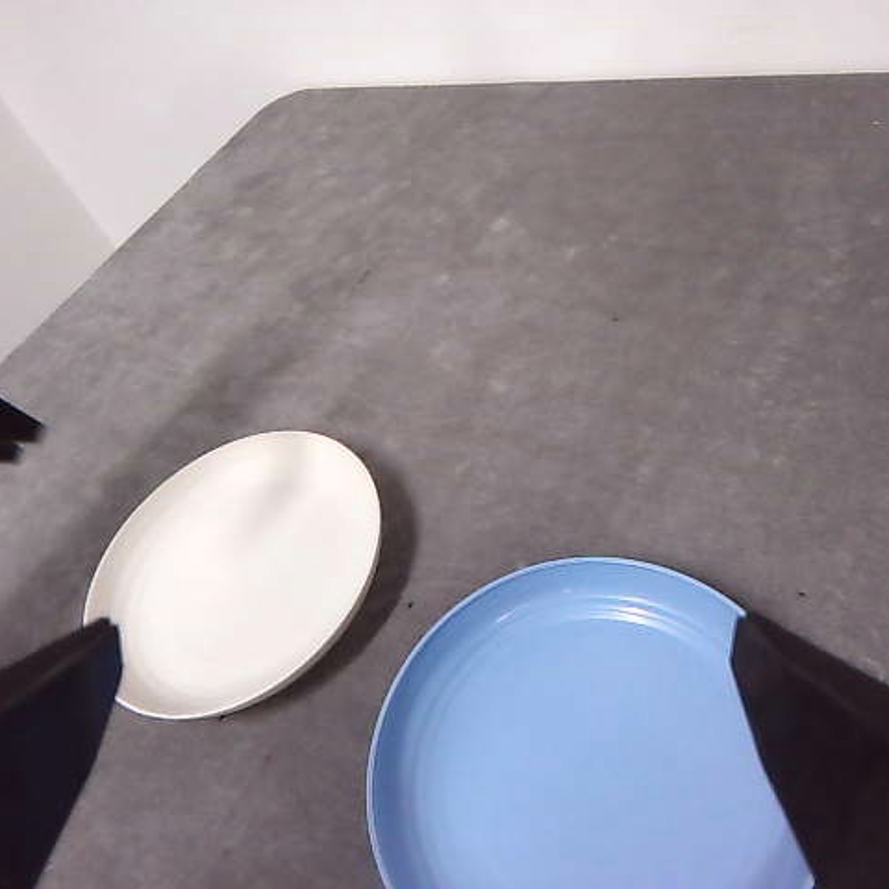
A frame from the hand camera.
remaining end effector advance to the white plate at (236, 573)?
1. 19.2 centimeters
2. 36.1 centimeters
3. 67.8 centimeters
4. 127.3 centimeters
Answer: 2. 36.1 centimeters
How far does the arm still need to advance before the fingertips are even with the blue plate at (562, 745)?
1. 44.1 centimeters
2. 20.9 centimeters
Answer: 2. 20.9 centimeters
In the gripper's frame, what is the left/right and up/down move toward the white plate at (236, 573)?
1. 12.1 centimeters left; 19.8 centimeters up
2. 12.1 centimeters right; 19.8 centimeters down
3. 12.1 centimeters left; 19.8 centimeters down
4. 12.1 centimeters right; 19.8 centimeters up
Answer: 3. 12.1 centimeters left; 19.8 centimeters down
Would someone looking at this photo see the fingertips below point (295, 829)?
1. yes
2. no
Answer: 2. no
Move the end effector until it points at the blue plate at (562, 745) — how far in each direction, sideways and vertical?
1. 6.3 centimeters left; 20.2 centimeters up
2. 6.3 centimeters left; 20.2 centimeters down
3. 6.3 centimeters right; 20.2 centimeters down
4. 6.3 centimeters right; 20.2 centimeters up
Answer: 3. 6.3 centimeters right; 20.2 centimeters down
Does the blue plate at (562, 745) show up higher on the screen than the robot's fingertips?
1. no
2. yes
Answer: 1. no
